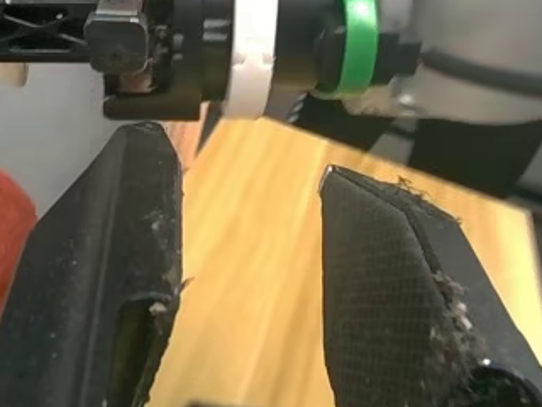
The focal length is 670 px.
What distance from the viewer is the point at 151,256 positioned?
7.1cm

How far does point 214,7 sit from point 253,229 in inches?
12.95

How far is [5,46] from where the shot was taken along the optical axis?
0.155m

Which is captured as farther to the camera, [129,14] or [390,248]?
[129,14]

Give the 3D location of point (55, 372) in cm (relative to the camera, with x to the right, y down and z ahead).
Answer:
(-1.9, 1.4, 5.7)

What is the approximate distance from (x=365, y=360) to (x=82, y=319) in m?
0.035

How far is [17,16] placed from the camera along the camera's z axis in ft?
0.493

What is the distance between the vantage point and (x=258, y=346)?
404mm

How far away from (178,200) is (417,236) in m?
0.028

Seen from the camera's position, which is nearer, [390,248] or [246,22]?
[390,248]

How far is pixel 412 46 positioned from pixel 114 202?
114mm

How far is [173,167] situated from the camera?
8.7cm

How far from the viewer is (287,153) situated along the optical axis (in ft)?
1.781

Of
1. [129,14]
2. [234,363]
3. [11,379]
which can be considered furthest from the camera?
[234,363]

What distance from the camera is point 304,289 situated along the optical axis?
17.26 inches

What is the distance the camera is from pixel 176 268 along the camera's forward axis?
7.2 cm

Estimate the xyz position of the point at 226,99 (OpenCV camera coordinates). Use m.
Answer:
(-0.012, -0.027, 0.173)

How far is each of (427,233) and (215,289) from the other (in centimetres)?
36.6

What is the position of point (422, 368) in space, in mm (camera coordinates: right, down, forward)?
(15, 16, 70)

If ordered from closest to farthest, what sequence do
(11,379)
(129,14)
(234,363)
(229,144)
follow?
(11,379)
(129,14)
(234,363)
(229,144)

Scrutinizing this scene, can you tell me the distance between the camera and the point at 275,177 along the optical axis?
0.521 metres

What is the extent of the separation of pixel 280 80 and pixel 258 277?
0.284 m

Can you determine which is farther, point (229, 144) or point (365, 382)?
point (229, 144)
